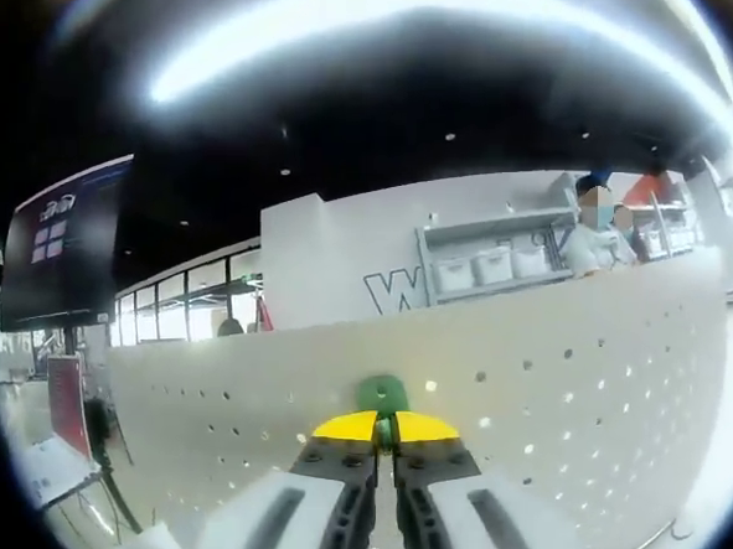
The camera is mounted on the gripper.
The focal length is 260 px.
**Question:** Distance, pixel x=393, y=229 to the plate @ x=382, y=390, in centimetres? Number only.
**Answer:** 269.7

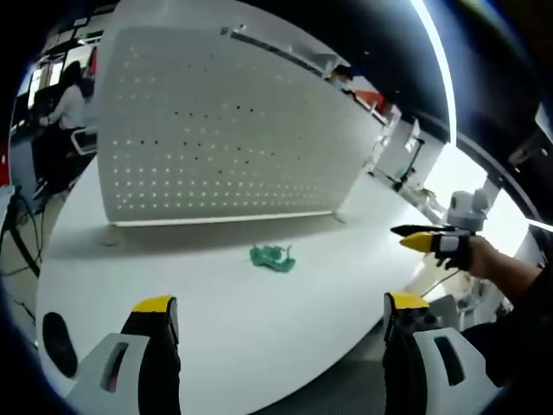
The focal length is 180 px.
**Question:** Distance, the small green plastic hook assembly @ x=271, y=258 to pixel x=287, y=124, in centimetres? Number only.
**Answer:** 27.8

